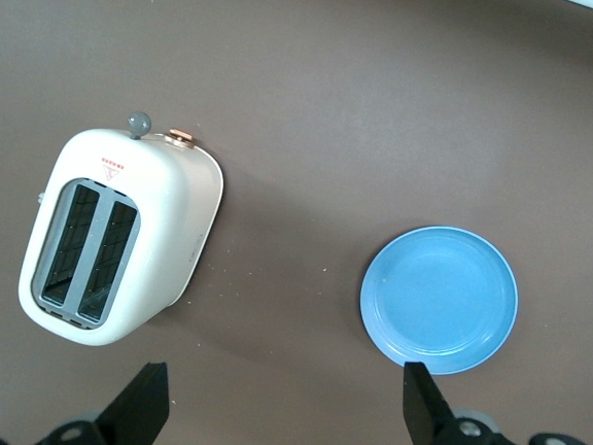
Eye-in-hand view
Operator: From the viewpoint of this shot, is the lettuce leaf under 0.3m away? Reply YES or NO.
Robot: There isn't a lettuce leaf in this view.
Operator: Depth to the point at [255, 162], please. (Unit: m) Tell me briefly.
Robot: Depth: 0.54m.
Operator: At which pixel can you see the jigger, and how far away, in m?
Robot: I can't spot any jigger.
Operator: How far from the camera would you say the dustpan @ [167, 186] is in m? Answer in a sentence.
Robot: I can't spot any dustpan.
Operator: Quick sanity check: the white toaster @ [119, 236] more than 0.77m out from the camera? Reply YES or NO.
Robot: NO
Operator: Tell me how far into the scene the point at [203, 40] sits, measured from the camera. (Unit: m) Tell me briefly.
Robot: Looks like 0.52m.
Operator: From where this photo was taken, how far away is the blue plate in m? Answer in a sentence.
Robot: Its depth is about 0.53m.
